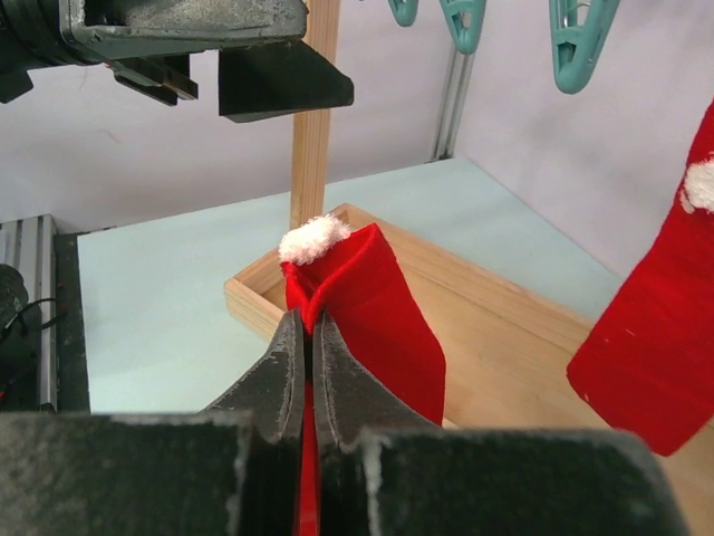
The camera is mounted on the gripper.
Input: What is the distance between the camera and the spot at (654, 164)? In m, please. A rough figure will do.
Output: ~0.63m.
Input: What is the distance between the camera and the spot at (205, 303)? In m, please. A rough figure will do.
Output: ~0.61m.
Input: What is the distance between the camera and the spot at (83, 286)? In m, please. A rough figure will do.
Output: ~0.61m.
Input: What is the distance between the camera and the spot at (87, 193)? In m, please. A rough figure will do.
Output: ~0.73m.
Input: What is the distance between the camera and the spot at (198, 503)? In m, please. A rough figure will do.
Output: ~0.03m.
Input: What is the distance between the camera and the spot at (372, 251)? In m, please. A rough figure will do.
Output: ~0.15m.
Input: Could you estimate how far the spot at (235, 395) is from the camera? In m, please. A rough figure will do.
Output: ~0.08m.
